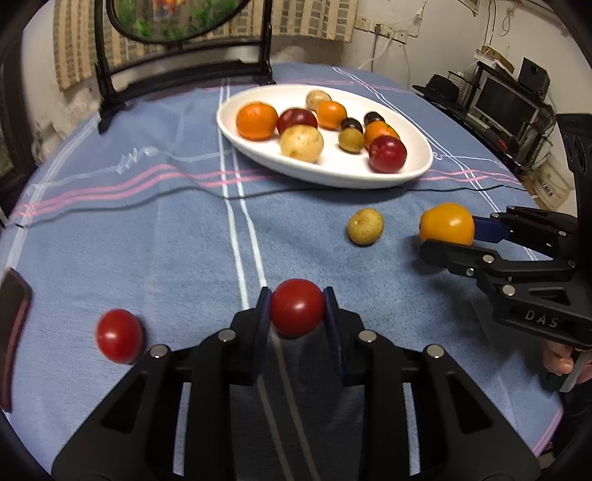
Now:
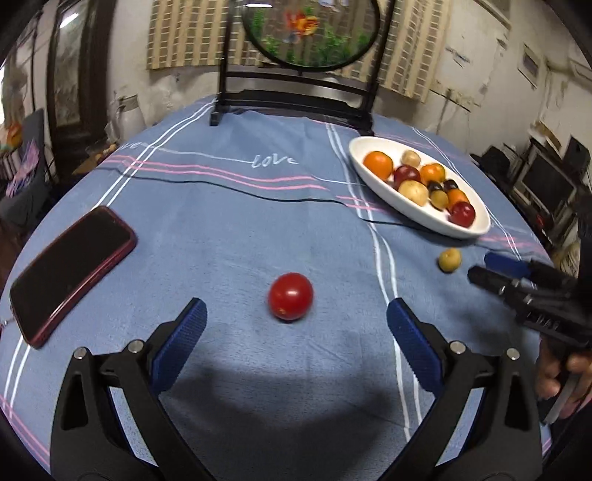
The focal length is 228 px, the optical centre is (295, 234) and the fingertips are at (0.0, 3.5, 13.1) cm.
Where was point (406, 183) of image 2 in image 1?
[286, 132]
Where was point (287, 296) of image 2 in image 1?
[107, 340]
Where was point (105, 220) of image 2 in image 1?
[10, 282]
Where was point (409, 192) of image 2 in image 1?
[289, 143]
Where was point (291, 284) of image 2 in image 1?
[111, 324]
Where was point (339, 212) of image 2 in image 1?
[190, 202]
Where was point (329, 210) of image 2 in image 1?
[179, 203]
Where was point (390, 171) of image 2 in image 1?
[272, 122]
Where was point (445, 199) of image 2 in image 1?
[359, 138]
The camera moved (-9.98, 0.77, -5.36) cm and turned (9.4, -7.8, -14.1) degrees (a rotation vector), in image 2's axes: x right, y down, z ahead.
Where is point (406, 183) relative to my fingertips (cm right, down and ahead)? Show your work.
In image 1: (286, 132)
Lens distortion: too large to triangulate
Depth: about 25.0 cm
Right of the camera: about 13.6 cm
Down from the camera: about -6.3 cm
Offset = (right, down, depth) - fingertips = (13.6, -6.3, 25.0) - (0.0, 3.5, 13.1) = (13.6, -9.8, 11.9) cm
Between the fingers? no
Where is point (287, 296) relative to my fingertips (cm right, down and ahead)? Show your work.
In image 1: (107, 340)
Lens distortion: too large to triangulate
Depth: about 13.7 cm
Right of the camera = (x - centre x) * depth / focal length = (287 - 295) * 13.7 / 228 = -0.5 cm
Down from the camera = (y - centre y) * depth / focal length = (296 - 234) * 13.7 / 228 = 3.7 cm
Offset = (right, down, depth) - fingertips = (-0.5, 3.7, 13.7) - (0.0, 3.5, 13.1) = (-0.5, 0.2, 0.6) cm
Between the fingers? maybe
